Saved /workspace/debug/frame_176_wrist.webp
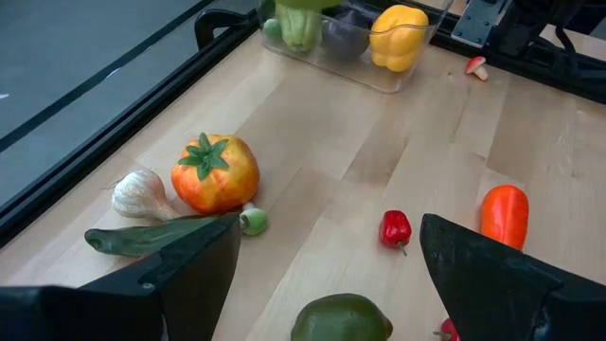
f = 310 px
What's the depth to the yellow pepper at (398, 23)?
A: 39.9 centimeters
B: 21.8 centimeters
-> A
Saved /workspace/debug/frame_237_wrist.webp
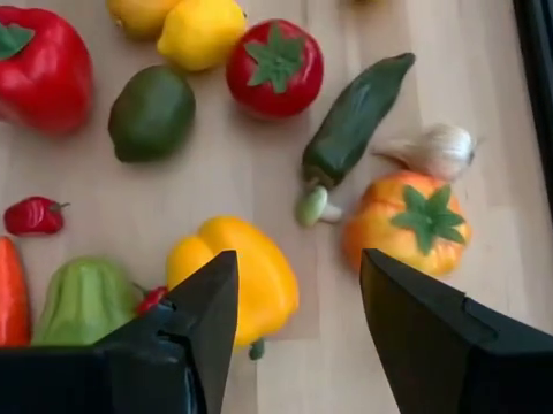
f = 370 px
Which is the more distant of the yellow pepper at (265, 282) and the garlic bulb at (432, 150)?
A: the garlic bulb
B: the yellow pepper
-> A
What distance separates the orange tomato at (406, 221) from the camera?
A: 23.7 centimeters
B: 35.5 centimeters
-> A
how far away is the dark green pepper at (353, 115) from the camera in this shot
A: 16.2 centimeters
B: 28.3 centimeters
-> B
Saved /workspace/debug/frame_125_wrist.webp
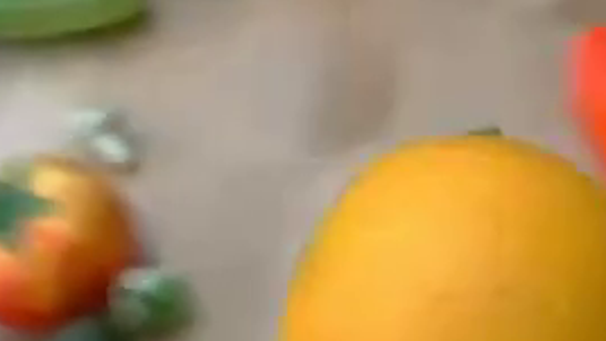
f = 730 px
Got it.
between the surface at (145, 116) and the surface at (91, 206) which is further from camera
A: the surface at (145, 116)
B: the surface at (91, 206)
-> A
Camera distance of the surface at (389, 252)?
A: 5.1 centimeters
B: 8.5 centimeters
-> B
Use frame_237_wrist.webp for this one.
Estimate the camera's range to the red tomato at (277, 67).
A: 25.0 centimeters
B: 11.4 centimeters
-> A
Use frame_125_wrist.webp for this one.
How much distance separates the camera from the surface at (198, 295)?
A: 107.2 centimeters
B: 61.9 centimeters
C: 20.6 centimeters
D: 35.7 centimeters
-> D
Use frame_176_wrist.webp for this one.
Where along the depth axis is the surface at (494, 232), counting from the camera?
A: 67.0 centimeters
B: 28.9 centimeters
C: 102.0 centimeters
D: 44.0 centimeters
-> B
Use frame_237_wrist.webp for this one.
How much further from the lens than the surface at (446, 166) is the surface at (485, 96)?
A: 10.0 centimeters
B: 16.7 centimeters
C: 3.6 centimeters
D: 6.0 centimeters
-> D
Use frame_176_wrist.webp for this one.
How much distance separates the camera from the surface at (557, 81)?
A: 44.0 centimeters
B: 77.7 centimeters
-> A
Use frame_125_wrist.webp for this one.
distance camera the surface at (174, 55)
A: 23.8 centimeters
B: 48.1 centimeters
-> B
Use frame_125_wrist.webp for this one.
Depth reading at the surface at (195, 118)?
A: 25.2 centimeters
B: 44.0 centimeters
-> B
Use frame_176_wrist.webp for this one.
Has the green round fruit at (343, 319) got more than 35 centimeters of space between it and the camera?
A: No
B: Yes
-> A
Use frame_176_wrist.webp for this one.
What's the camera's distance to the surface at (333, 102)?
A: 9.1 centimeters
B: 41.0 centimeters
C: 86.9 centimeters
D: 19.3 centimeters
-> B
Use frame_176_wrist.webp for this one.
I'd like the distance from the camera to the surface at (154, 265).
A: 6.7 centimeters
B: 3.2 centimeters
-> A
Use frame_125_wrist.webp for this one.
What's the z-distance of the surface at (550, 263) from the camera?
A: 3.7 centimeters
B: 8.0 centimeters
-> B
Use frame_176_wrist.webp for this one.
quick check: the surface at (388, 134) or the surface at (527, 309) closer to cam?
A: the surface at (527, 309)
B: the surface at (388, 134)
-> A
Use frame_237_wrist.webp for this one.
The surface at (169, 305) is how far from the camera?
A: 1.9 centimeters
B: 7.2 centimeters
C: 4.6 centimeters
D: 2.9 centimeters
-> B
